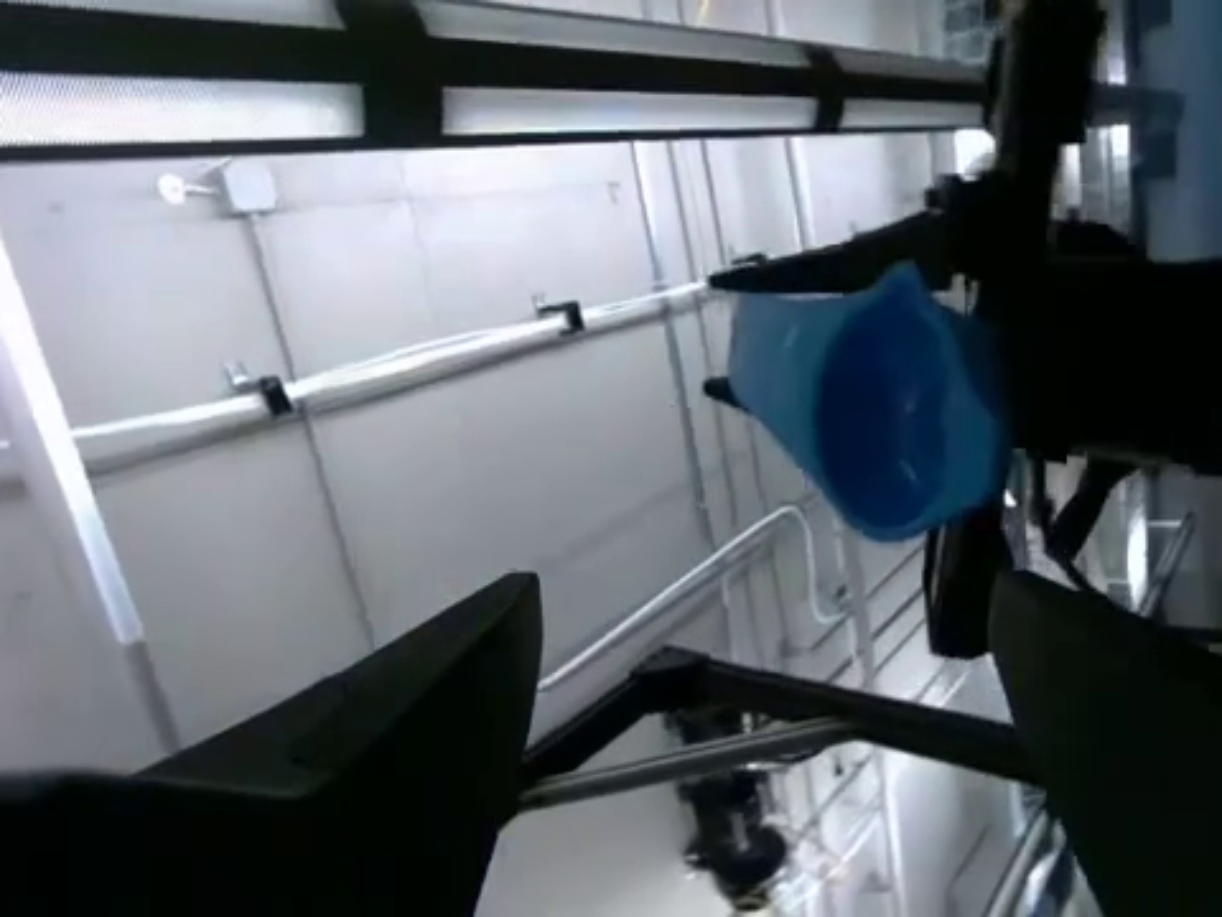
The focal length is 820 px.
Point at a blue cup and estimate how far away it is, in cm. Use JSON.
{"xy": [864, 370], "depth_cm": 18.0}
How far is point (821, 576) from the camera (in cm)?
347.0
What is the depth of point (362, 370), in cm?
209.2
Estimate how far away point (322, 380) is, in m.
2.021
